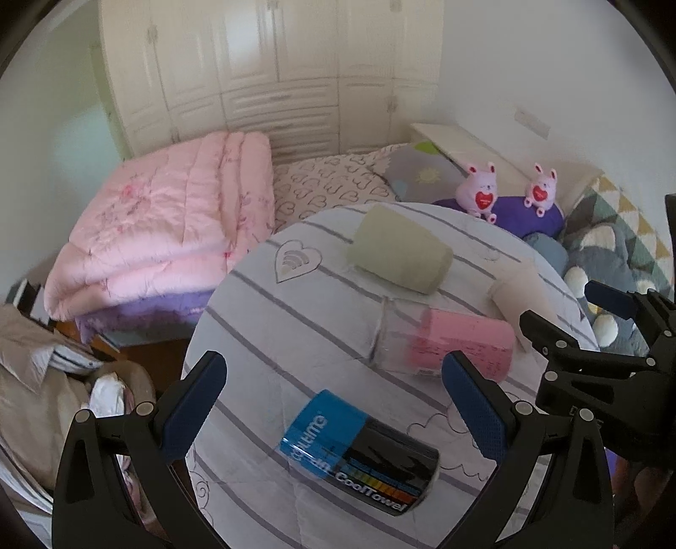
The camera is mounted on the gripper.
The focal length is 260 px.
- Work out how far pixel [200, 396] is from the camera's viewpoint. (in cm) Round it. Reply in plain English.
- From where the picture was taken, pixel [200, 396] is about 8 centimetres away.
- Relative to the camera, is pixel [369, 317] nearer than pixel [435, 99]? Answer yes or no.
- Yes.
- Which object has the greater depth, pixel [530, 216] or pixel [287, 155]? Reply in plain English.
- Checking pixel [530, 216] against pixel [287, 155], the farther from the camera turns out to be pixel [287, 155].
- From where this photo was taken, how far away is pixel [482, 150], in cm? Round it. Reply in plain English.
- The camera sees pixel [482, 150] at a depth of 119 centimetres.
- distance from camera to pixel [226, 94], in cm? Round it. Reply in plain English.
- Relative to the camera, pixel [226, 94] sits at a depth of 131 centimetres.
